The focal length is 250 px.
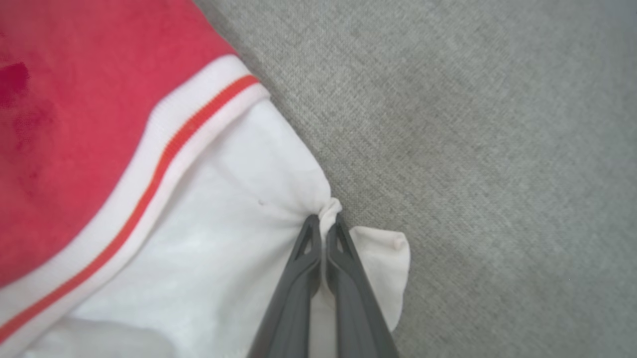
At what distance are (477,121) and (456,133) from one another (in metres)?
0.011

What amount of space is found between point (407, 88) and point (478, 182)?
0.166ft

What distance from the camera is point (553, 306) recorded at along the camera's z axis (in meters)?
0.102

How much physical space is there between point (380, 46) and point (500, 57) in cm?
5.3

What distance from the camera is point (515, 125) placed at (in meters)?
0.104

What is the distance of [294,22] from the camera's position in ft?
0.341

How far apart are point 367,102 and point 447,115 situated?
0.035 m

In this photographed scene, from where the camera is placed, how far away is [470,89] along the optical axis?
0.105 meters

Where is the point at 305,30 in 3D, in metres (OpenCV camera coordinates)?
(-0.005, -0.063, 0.104)

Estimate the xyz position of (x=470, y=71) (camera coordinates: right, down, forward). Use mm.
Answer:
(66, -46, 104)

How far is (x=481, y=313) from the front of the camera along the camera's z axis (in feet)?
0.328

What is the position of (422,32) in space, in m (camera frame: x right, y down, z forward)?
(0.046, -0.063, 0.105)

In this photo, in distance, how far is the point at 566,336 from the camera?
102 mm

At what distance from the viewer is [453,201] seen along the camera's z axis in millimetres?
103

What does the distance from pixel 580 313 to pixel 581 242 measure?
0.105 feet

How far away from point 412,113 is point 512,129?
0.145 ft

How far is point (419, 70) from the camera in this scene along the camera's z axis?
0.344 feet

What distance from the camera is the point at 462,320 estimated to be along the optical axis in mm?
99
